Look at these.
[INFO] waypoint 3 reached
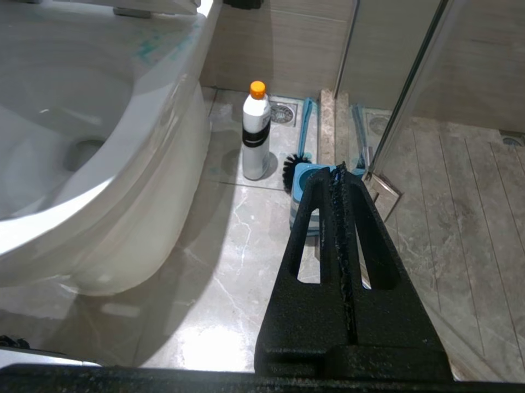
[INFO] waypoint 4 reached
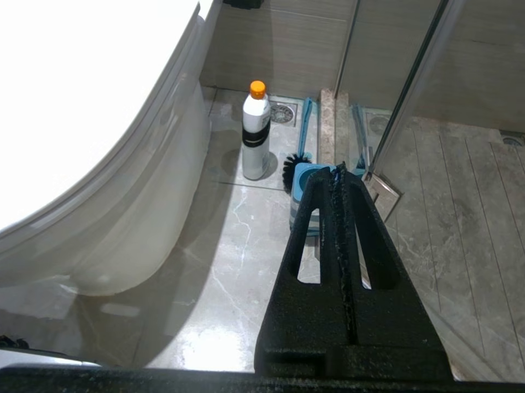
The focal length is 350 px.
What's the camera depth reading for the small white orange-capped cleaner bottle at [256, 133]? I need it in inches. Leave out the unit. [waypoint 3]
31.5
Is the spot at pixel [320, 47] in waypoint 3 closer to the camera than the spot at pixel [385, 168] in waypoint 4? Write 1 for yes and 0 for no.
0
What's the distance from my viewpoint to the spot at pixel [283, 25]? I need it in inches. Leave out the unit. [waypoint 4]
35.7
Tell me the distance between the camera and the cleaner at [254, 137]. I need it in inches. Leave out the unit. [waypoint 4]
31.7
